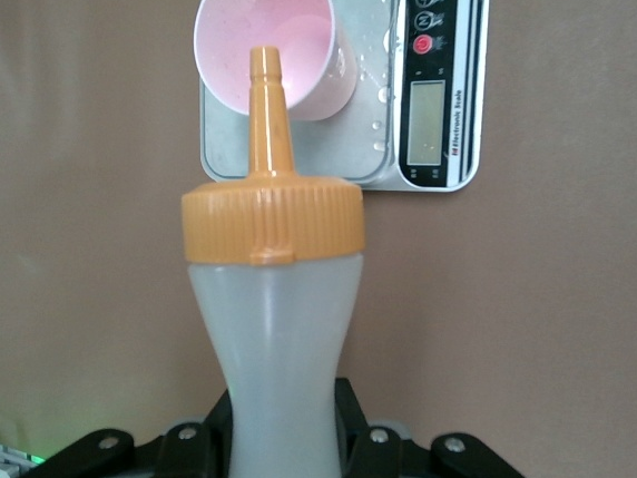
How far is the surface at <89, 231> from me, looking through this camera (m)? 0.423 metres
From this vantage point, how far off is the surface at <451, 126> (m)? 0.281 metres
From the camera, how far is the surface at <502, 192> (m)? 0.292 metres
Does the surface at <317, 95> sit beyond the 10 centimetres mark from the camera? Yes
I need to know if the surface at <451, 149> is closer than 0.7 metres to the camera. Yes
